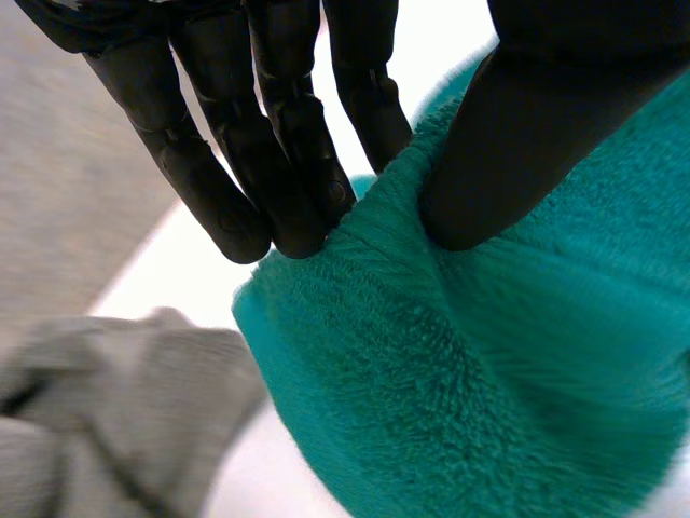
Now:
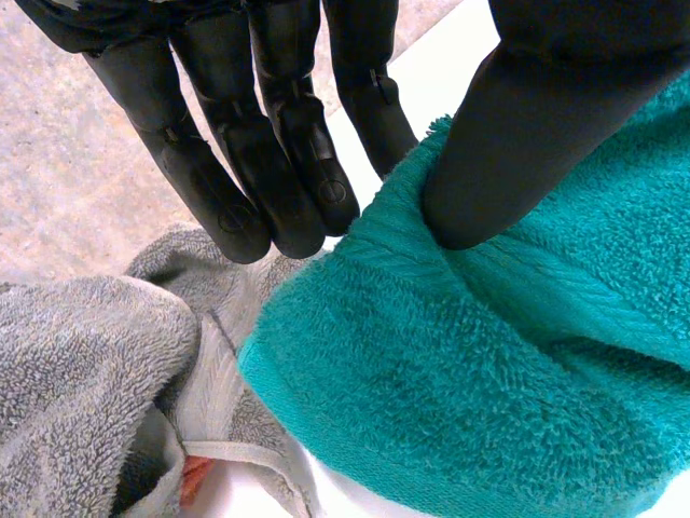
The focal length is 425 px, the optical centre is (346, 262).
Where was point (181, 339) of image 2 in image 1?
[35, 482]
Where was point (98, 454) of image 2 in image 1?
out of view
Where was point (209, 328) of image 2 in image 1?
[77, 452]
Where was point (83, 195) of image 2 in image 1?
out of view
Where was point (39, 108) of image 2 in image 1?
out of view
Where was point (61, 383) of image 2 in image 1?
out of view
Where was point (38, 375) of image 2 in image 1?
out of view
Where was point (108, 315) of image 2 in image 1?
out of view
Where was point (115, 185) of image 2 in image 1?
out of view
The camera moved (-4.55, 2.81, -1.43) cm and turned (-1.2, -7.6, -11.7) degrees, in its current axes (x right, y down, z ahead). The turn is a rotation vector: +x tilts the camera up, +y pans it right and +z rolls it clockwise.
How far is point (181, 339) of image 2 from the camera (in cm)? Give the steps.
Same point in image 1: (35, 482)
Lens distortion: small
With the camera's turn undone = (35, 482) rotated by (1.2, 7.6, 11.7) degrees = (84, 397)
Parallax in x = 84 - 181 = -97 px
Pixels from centre = 84 - 346 = -262 px
Depth = (focal length * move right - pixels from centre * move ahead) / parallax = (425 * (-4.55) - (-262) * (-1.43)) / (-97) = (-1933.75 - 374.66) / (-97) = -2308.41 / (-97) = 23.8 cm
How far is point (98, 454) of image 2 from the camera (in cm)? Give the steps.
Same point in image 1: out of view, so can't triangulate
Depth by eye ≈ 18.0 cm
